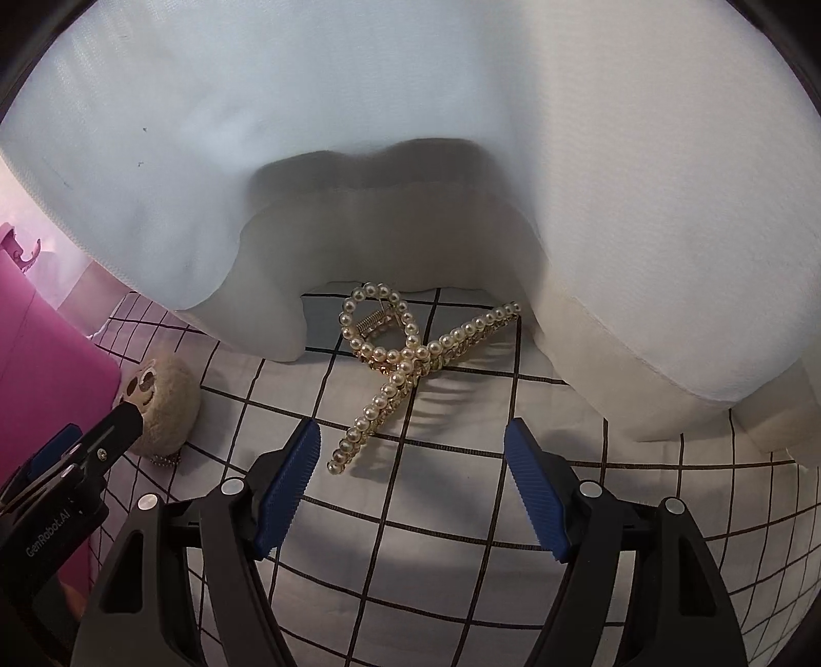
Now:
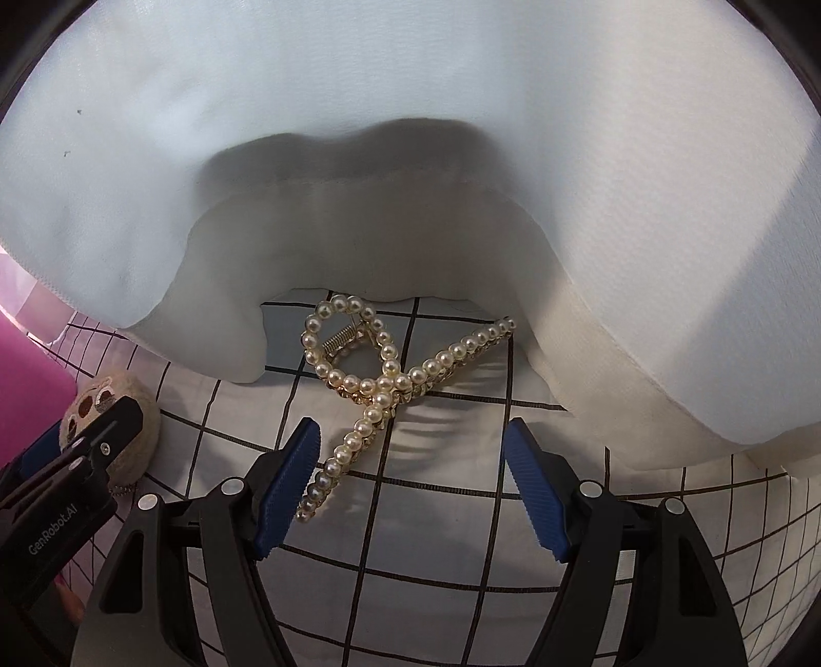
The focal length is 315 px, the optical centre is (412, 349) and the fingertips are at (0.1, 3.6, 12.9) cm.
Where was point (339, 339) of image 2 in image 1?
[371, 321]
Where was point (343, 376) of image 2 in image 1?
[373, 348]
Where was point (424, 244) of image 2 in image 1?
[441, 242]
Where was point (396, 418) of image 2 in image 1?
[418, 388]
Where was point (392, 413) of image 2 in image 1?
[414, 383]
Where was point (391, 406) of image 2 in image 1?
[412, 373]
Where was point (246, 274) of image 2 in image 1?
[290, 268]
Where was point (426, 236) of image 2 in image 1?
[442, 235]
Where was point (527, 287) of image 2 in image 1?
[527, 277]
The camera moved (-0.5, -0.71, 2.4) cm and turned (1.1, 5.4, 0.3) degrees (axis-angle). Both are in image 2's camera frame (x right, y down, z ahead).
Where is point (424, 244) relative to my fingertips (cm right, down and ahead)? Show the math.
Match in image 1: (441, 242)
Lens distortion: small
Corrected for the turn = (441, 242) rotated by (-1.1, -5.4, -0.3) degrees = (411, 249)
Parallax in x = 411 − 424 = -13 px
Pixels from centre = 411 − 412 = -1 px
Depth = (focal length × move right − pixels from centre × move ahead) ÷ parallax = (315 × (-0.5) − (-1) × 2.4) ÷ (-13) = (-157.5 − (-2.4)) ÷ (-13) = -155.1 ÷ (-13) = 11.9 cm
Right of the camera = (x − centre x) × depth ÷ focal length = (424 − 412) × 11.9 ÷ 315 = 0.5 cm
Down from the camera = (y − centre y) × depth ÷ focal length = (244 − 349) × 11.9 ÷ 315 = -4.0 cm
Offset = (right, down, depth) − fingertips = (0.5, -4.0, 11.9) − (0.1, 3.6, 12.9) = (0.4, -7.6, -1.0) cm
Would closing now pinch that exact spot? no
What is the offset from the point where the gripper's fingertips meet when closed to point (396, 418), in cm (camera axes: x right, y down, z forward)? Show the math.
Match in image 1: (418, 388)
Lens distortion: small
Corrected for the turn = (418, 388) rotated by (-1.1, -5.4, -0.3) degrees = (388, 394)
Parallax in y = 394 − 418 = -24 px
Pixels from centre = 394 − 349 = 45 px
Depth = (focal length × move down − pixels from centre × move ahead) ÷ parallax = (315 × (-0.71) − 45 × 2.4) ÷ (-24) = (-223.65 − 108) ÷ (-24) = -331.65 ÷ (-24) = 13.8 cm
Right of the camera = (x − centre x) × depth ÷ focal length = (396 − 412) × 13.8 ÷ 315 = -0.7 cm
Down from the camera = (y − centre y) × depth ÷ focal length = (418 − 349) × 13.8 ÷ 315 = 3.0 cm
Offset = (right, down, depth) − fingertips = (-0.7, 3.0, 13.8) − (0.1, 3.6, 12.9) = (-0.8, -0.6, 0.9) cm
Would closing now pinch that exact spot? maybe
